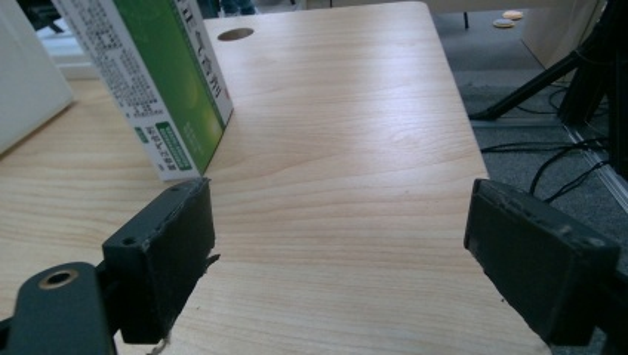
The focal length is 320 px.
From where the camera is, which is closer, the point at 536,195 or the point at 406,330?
the point at 406,330

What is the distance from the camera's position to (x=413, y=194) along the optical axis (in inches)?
6.97

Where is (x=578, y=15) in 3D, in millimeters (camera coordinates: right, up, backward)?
(1112, 679, -1343)

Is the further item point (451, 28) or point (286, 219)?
point (451, 28)

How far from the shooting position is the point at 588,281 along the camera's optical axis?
0.197 feet

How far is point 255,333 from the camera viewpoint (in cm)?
13.1

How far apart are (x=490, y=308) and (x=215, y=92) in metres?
0.215

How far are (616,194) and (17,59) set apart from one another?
51.56 inches

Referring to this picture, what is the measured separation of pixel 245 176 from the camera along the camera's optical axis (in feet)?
0.676

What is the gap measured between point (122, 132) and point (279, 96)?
0.135 m

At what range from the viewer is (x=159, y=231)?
0.224ft

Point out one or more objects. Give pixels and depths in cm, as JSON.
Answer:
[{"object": "carton", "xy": [147, 80], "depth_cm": 16.4}]

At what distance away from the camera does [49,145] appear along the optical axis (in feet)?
0.874

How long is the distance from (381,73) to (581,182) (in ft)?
3.381

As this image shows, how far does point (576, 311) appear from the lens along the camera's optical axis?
62mm

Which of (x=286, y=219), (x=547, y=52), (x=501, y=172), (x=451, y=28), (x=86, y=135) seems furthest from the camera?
(x=451, y=28)

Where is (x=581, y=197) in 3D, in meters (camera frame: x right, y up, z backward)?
(0.787, -0.060, -0.938)

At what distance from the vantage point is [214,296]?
0.477 ft
